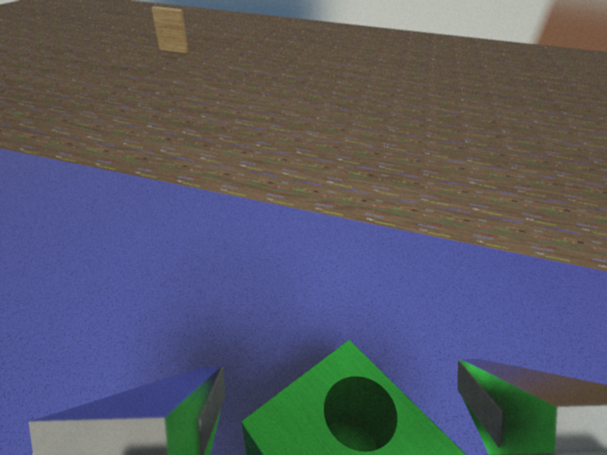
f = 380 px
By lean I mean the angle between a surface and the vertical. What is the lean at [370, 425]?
0 deg
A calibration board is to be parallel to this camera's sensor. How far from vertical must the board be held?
41 deg
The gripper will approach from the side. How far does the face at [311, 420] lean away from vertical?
90 deg
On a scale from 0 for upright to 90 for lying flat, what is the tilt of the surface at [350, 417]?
1 deg
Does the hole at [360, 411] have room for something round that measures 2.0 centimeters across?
Yes
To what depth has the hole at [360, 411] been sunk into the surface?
5.1 centimeters
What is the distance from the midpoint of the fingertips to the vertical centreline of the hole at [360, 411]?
1.7 centimeters
